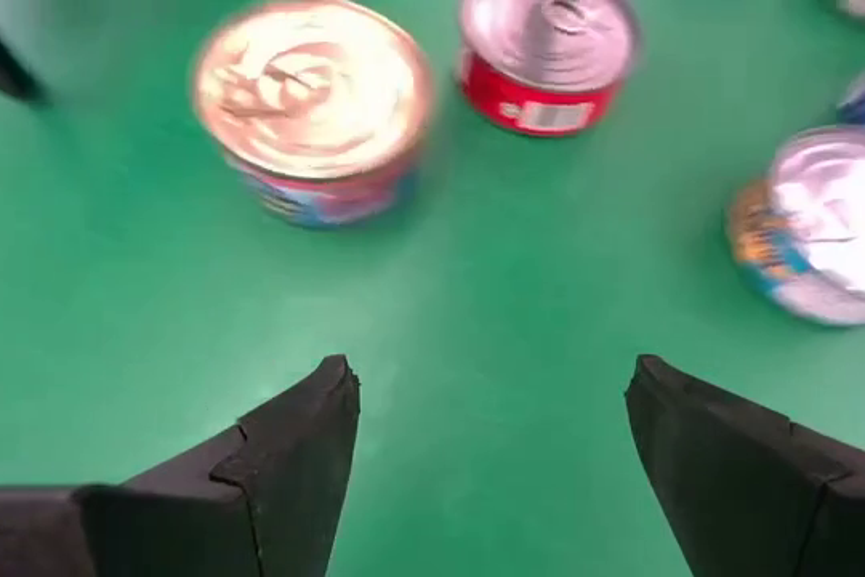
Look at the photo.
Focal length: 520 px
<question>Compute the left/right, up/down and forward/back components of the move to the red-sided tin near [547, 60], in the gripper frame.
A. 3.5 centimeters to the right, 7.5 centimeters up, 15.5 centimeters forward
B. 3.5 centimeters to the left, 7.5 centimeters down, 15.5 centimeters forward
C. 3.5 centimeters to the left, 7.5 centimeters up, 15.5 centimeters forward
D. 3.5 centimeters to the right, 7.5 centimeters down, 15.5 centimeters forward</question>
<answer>A.</answer>
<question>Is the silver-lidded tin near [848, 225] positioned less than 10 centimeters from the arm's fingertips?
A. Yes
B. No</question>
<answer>B.</answer>
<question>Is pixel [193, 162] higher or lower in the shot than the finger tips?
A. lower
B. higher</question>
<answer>B.</answer>
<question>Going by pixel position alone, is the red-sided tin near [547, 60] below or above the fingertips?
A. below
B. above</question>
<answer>B.</answer>
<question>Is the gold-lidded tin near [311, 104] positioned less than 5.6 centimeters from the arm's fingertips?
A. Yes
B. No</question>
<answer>B.</answer>
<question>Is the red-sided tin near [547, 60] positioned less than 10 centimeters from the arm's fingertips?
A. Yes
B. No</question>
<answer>B.</answer>
